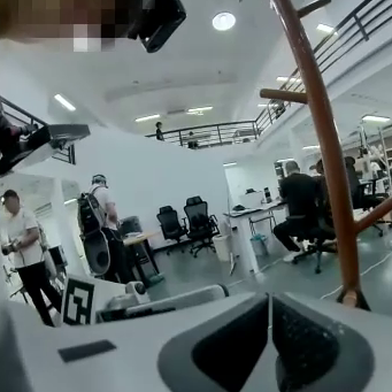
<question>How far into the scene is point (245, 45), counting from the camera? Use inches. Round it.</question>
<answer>145in</answer>
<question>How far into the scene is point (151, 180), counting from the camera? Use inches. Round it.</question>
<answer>178in</answer>
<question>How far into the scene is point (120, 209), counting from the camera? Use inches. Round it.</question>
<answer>162in</answer>
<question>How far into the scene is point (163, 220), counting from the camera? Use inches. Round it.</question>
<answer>165in</answer>
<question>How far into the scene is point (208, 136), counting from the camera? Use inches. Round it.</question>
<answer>238in</answer>
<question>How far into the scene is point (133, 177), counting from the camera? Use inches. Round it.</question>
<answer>171in</answer>
